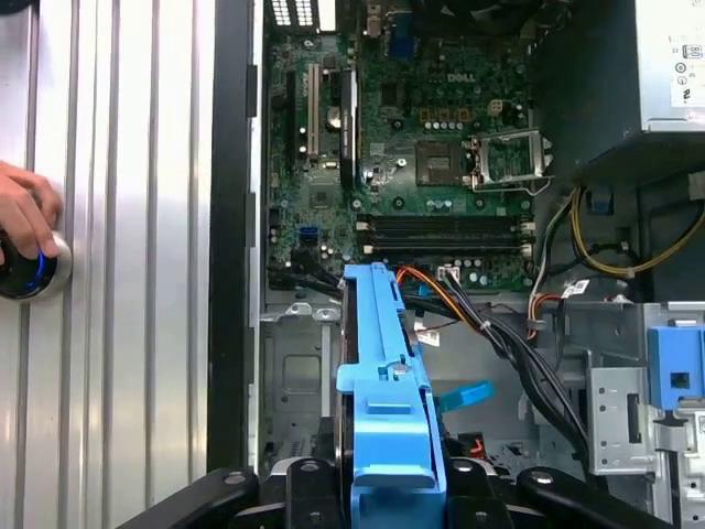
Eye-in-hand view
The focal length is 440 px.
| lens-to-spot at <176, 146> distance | 0.425 m |
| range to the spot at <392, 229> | 0.390 m |
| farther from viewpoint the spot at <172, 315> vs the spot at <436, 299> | The spot at <172, 315> |
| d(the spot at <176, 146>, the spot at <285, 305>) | 0.190 m |
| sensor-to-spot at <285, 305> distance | 0.409 m |
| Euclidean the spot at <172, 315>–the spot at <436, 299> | 0.247 m |
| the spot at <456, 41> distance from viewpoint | 0.415 m |
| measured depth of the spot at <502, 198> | 0.405 m |
